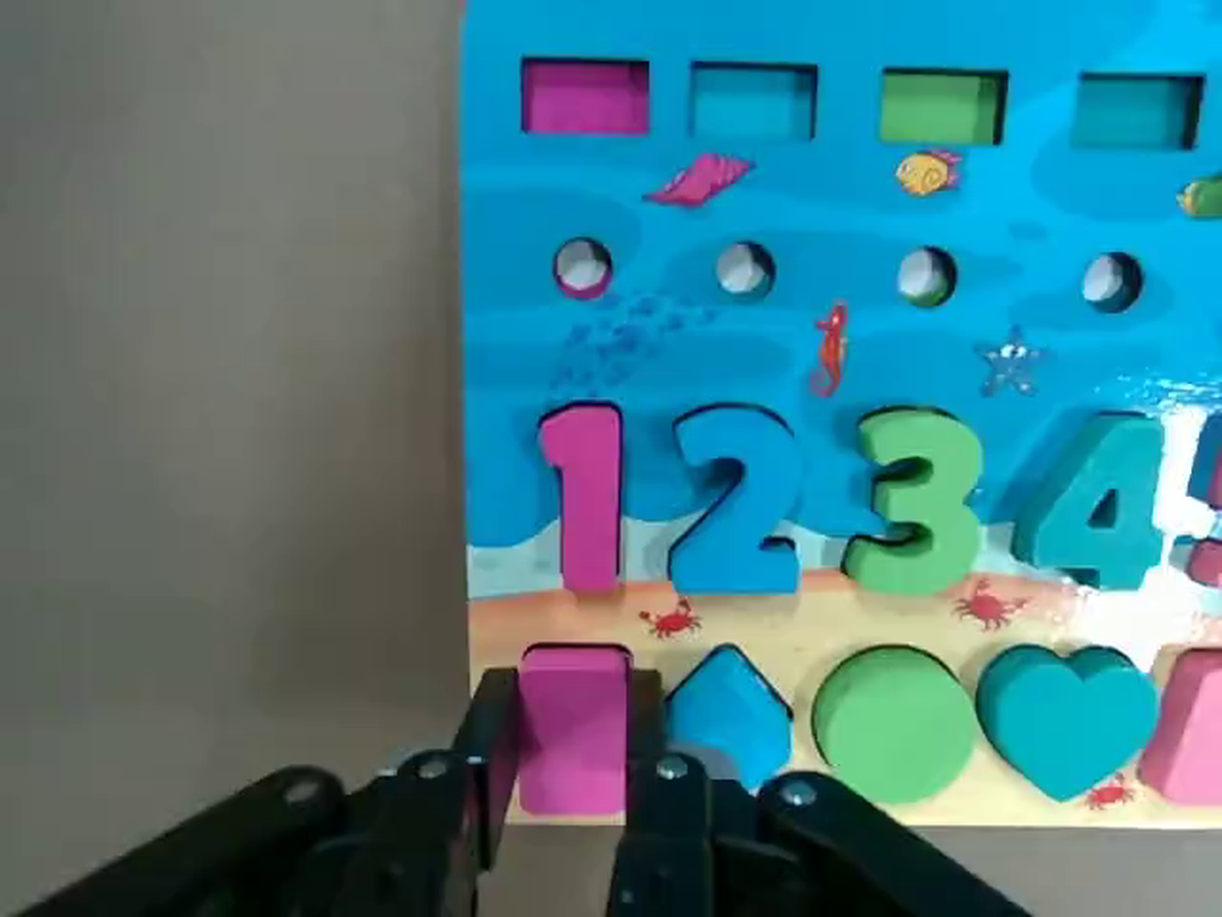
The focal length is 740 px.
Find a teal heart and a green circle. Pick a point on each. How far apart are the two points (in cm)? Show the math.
Teal heart: at (1066, 721), depth ~ 15.8 cm
Green circle: at (892, 717), depth ~ 15.8 cm
Gap in the image plane ~ 3.8 cm
Depth gap = 15.8 - 15.8 = 0.0 cm
Total distance = sqrt(gap in the image plane**2 + depth gap**2) = sqrt(3.8**2 + 0.0**2) = 3.8 cm
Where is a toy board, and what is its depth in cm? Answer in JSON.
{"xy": [842, 325], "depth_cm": 14.8}
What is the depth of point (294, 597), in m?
0.161
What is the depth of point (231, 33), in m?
0.142
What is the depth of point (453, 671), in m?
0.165
